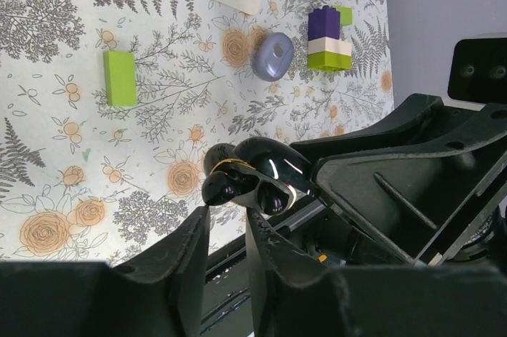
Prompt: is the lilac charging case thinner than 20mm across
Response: no

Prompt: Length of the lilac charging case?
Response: 63mm

